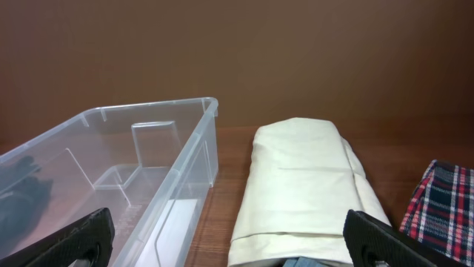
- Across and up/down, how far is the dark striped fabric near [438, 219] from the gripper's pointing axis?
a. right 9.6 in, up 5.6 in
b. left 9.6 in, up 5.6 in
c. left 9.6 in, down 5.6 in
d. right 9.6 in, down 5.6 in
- d
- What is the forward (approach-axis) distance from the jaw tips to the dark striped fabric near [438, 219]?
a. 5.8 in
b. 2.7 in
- a
